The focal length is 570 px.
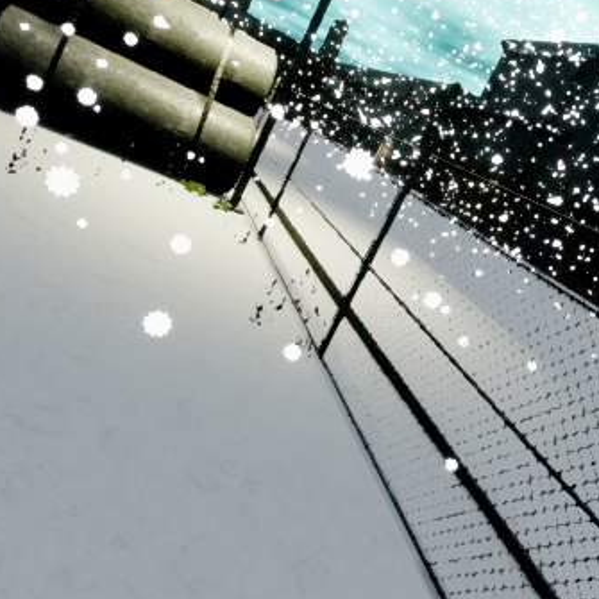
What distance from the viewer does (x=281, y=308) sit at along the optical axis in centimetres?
837

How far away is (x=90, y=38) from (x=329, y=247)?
712cm

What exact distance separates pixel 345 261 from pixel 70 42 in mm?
7484

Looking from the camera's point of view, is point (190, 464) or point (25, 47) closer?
point (190, 464)

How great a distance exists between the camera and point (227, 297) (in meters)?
8.24

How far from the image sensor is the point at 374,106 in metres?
71.1

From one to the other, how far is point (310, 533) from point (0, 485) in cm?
217

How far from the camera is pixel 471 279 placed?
2108 centimetres

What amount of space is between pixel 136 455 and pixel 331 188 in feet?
70.1

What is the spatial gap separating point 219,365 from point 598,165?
1348 inches

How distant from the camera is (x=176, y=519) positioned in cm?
413

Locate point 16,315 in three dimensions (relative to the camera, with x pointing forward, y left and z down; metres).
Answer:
(5.52, 2.56, 0.12)

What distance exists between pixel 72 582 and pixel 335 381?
13.6 ft

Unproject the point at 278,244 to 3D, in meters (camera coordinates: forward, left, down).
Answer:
(12.40, 0.43, -1.23)

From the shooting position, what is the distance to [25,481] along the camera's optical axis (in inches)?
152

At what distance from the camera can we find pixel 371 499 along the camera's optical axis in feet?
17.4

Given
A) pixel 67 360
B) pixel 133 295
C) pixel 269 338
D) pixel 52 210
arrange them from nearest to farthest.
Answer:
1. pixel 67 360
2. pixel 133 295
3. pixel 269 338
4. pixel 52 210

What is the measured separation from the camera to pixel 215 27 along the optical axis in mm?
13384

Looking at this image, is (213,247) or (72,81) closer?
(213,247)

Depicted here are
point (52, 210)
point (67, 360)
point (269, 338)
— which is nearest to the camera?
point (67, 360)

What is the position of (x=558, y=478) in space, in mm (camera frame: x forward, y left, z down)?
(3829, -1765, 1201)

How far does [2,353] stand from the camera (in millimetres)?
4939

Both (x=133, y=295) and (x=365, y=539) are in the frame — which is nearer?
(x=365, y=539)
